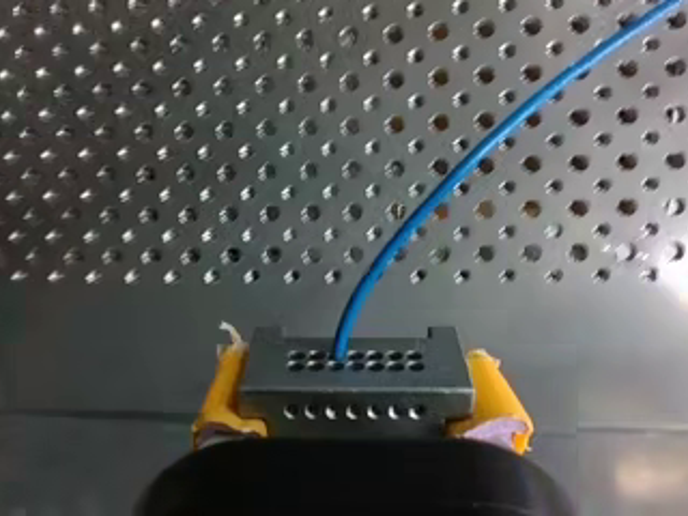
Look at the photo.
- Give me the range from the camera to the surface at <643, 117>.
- 28.2 cm
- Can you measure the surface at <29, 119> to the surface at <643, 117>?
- 28.7 cm
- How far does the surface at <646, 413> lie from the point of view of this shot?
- 28.7 cm
